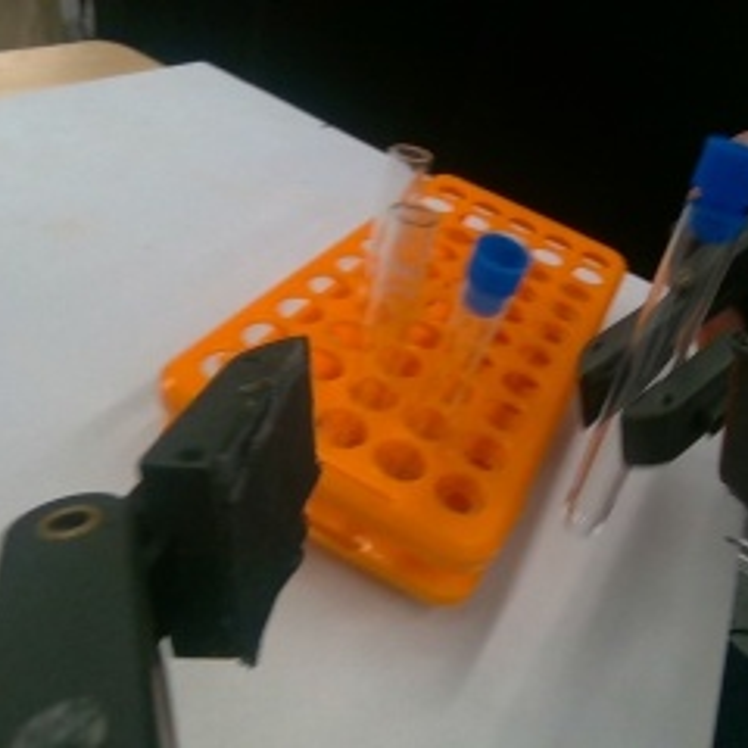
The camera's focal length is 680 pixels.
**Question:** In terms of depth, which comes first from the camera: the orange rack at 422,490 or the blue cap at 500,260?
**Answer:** the blue cap

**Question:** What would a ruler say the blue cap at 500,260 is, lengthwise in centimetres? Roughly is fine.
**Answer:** around 2 cm

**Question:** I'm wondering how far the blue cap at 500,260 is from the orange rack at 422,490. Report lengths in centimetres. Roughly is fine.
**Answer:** around 8 cm

